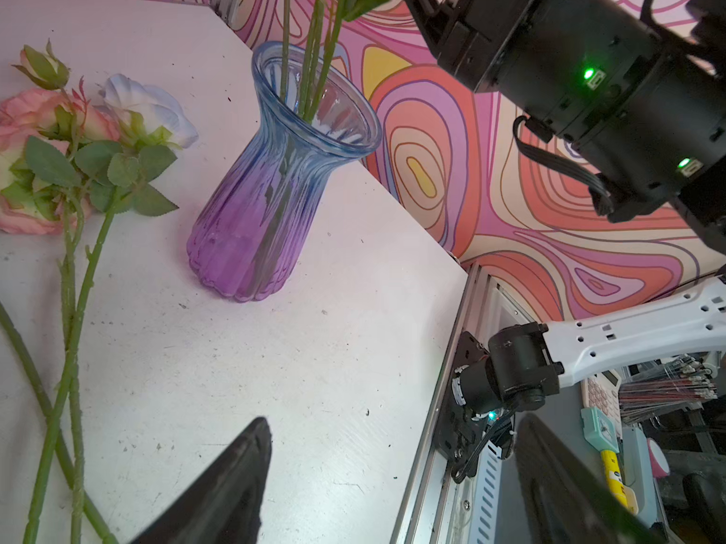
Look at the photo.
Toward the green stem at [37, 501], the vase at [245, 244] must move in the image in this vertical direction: down.
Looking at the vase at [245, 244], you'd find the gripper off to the right in this shot.
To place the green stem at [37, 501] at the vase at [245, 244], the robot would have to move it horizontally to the right in the image.
